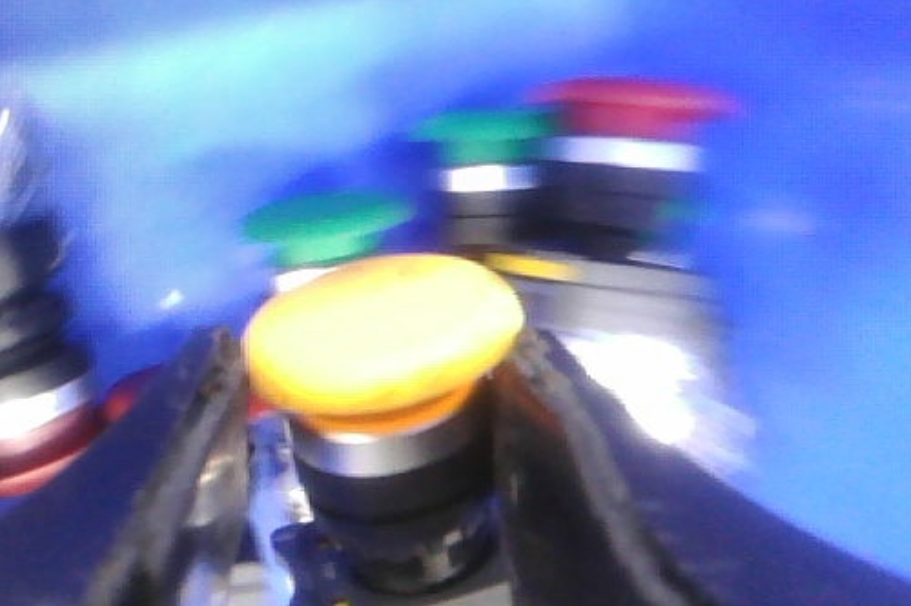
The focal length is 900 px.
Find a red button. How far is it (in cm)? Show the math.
Pixel: (602, 106)
Edge pixels: (631, 137), (634, 79)
Size in the image = sqrt((634 - 631)**2 + (137 - 79)**2) = 58 px
Real size ~ 1.4 cm
Depth = focal length * real size / size in the image = 900 * 1.4 / 58 = 21.7 cm
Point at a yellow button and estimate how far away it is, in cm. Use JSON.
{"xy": [387, 333], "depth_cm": 11.2}
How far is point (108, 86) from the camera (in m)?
0.217
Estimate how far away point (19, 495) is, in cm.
18.7
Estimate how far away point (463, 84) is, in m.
0.246
